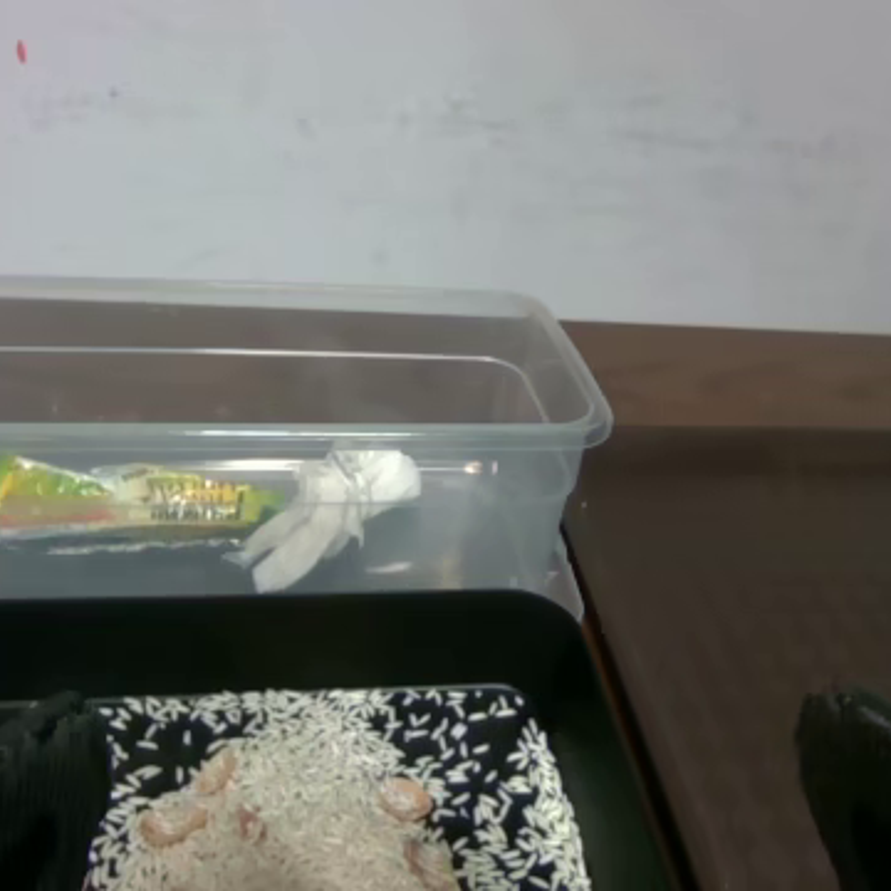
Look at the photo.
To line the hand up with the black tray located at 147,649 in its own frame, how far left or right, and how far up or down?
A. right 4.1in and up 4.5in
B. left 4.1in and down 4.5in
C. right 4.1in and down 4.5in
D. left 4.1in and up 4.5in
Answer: B. left 4.1in and down 4.5in
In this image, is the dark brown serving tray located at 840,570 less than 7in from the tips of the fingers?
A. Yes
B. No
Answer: B. No
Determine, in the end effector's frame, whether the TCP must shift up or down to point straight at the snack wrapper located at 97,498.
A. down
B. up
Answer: A. down
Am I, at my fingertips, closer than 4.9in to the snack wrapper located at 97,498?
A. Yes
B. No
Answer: B. No
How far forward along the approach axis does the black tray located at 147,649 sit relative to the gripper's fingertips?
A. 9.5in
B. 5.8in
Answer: B. 5.8in
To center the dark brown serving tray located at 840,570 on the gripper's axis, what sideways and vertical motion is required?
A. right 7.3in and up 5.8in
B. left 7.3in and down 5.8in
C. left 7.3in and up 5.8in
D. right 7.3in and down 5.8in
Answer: D. right 7.3in and down 5.8in
